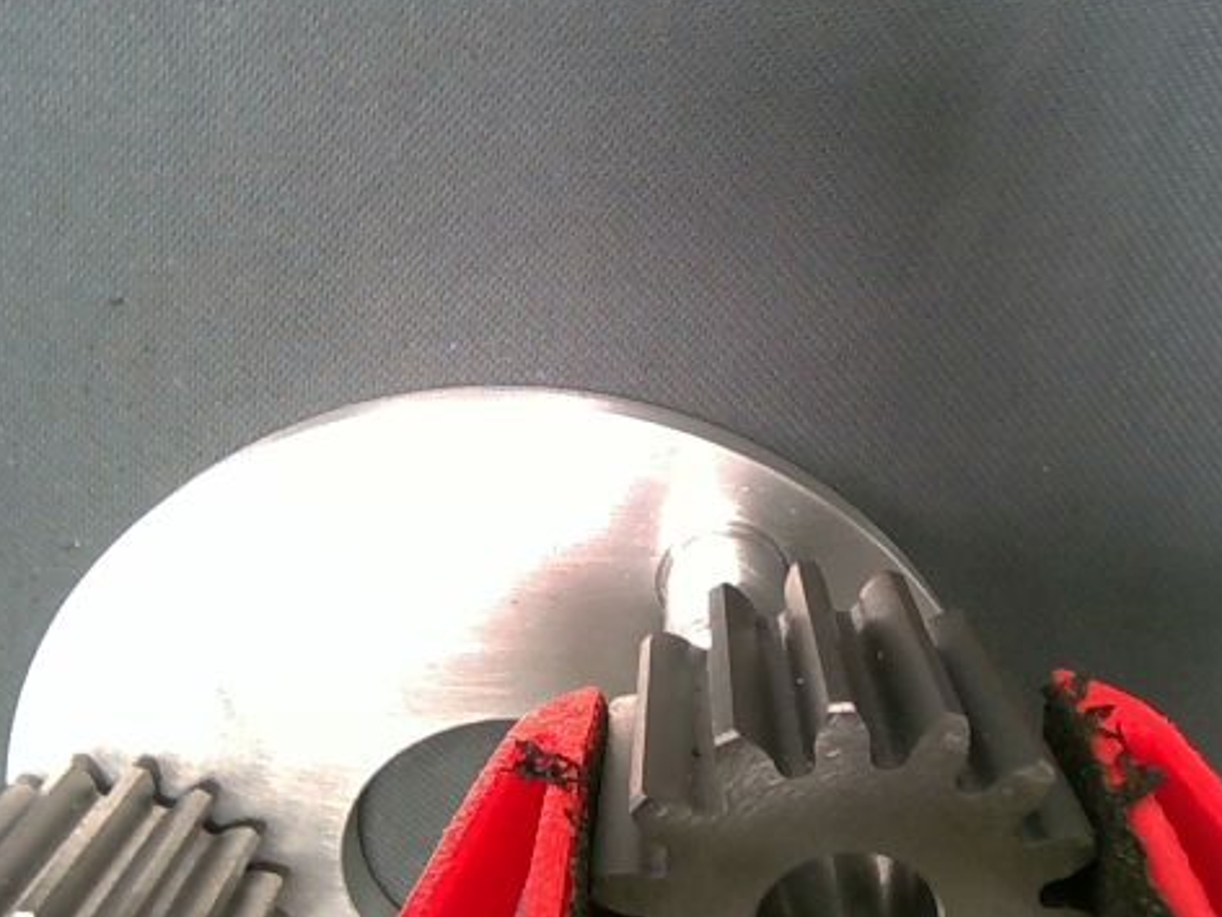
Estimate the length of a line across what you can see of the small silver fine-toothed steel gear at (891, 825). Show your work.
Actual size: about 3.8 cm
Edge pixels: (601, 825), (1086, 825)
Apparent size = 1086 - 601 = 485 px
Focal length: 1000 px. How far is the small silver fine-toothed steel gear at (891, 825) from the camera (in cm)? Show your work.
Depth = focal length * actual size / apparent size = 1000 * 3.8 / 485 = 7.8 cm
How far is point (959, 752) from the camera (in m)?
0.074
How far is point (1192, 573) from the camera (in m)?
0.140
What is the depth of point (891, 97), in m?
0.116
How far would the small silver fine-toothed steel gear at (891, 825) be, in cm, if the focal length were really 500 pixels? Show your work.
Depth = focal length * actual size / apparent size = 500 * 3.8 / 485 = 3.9 cm
